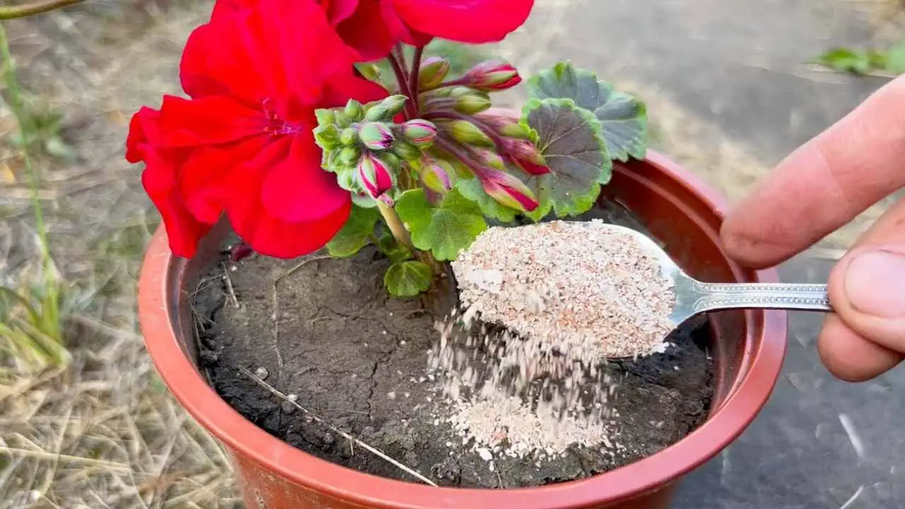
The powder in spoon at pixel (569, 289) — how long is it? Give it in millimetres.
About 58 millimeters.
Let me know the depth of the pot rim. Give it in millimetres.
Its depth is about 284 millimeters.
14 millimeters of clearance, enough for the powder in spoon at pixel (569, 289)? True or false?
false
